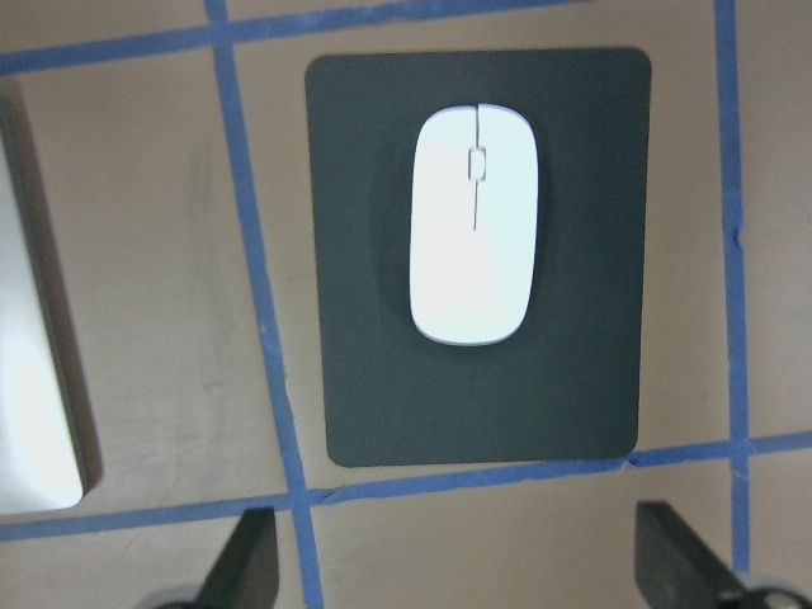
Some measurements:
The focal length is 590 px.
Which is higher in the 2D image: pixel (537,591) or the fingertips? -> the fingertips
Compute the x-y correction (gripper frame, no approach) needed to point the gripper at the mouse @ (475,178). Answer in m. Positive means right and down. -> (0.018, -0.106)
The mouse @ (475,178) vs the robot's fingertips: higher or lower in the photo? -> higher
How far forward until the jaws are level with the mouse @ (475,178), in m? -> 0.123
